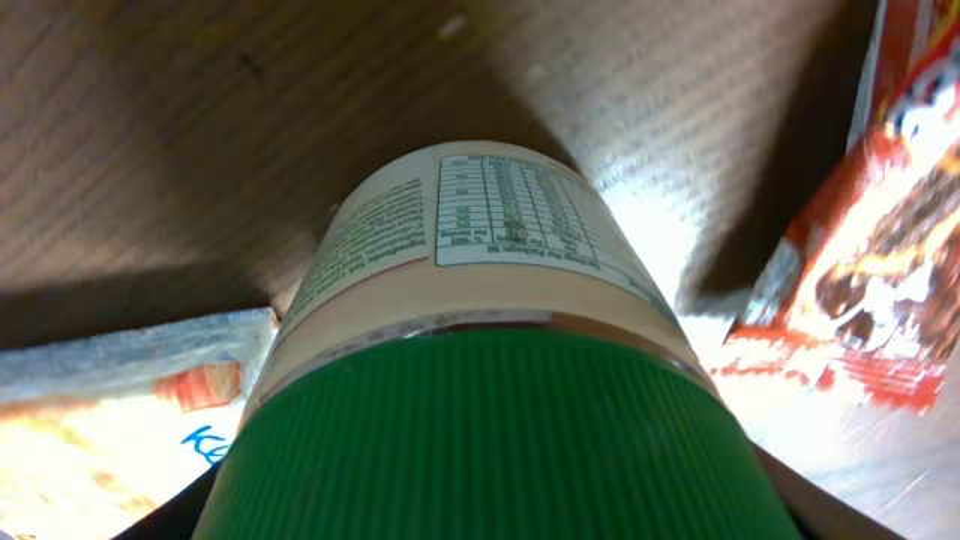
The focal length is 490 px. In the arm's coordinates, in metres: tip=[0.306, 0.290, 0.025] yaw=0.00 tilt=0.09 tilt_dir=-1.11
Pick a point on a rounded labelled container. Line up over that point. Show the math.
Rounded labelled container: at (485, 404)
Going straight down, the gripper lands at: (470, 335)
Offset right in the image ≈ 0.000 m
Offset up in the image ≈ 0.043 m (as if seen from straight overhead; perspective puts the point's pixel below the landing spot)
Image right, in the arm's axes = (cos(yaw), sin(yaw)) = (cos(0.00), sin(0.00)) = (1.000, 0.000)
Image up, in the arm's axes = (-sin(yaw), cos(yaw)) = (0.000, 1.000)
Move = offset right × image right + offset up × image up = 0.000 × (1.000, 0.000) + 0.043 × (0.000, 1.000) = (0.000, 0.043) m
New position = tip + move = (0.306, 0.290) + (0.000, 0.043) = (0.306, 0.333) m
Length of the move = √(0.000² + 0.043²) = 0.043 m
Lined up before the move (within 0.02 m)? 0.043 ≥ 0.02, so no
